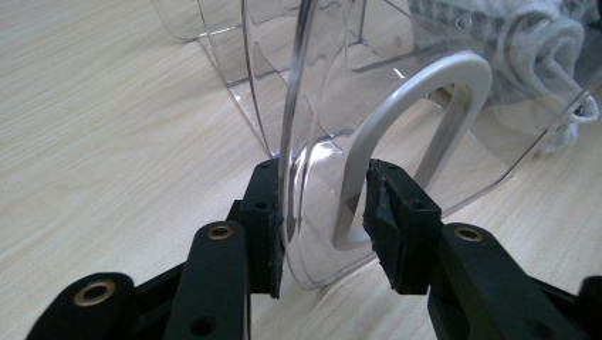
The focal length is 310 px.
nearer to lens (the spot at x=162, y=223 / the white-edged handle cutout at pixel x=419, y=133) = spot at x=162, y=223
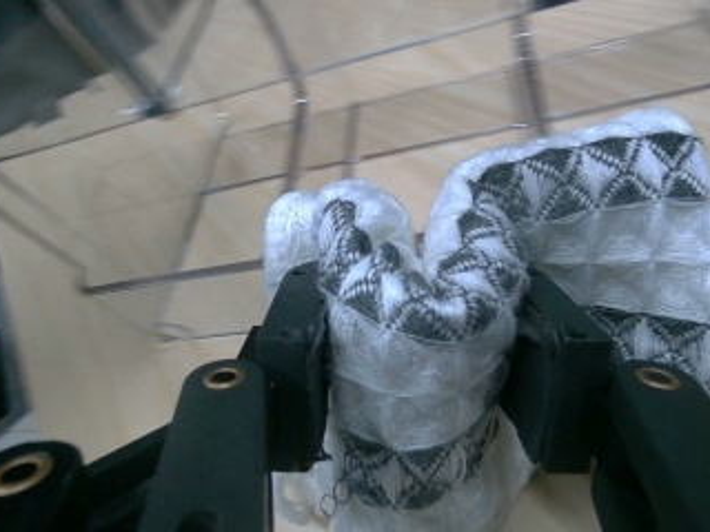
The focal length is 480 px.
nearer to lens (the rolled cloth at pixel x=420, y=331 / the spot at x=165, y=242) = rolled cloth at pixel x=420, y=331
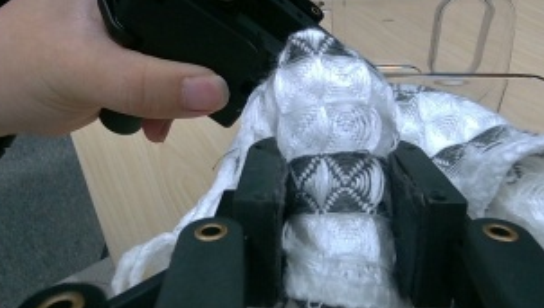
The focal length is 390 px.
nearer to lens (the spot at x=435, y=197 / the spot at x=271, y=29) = spot at x=435, y=197
